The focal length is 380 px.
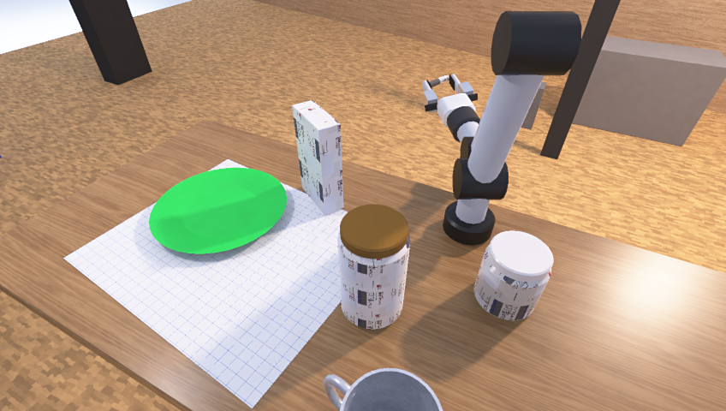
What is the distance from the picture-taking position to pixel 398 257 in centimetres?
41.9

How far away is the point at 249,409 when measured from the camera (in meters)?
0.42

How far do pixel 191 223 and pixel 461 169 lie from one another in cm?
44.7

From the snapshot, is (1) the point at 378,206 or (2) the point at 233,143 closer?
(1) the point at 378,206

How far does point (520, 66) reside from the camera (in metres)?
0.38

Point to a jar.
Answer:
(513, 275)

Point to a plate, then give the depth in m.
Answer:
[217,211], 0.667 m

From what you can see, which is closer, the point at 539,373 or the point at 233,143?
the point at 539,373

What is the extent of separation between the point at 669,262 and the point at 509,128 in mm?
367

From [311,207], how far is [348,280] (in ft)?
0.86

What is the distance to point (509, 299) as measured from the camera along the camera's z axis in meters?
0.48

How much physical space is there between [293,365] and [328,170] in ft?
0.95

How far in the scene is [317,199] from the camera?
669mm

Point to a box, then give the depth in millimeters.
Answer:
(319, 156), 586 millimeters

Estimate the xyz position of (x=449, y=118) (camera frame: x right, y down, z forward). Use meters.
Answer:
(0.175, -0.177, 0.782)

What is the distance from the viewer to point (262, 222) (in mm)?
635

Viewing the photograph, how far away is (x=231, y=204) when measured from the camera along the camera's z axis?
0.68m

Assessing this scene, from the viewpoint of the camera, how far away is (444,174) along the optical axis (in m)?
2.23

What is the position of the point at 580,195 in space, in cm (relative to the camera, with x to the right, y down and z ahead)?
(117.7, -5.3, 208.2)

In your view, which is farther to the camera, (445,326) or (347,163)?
(347,163)
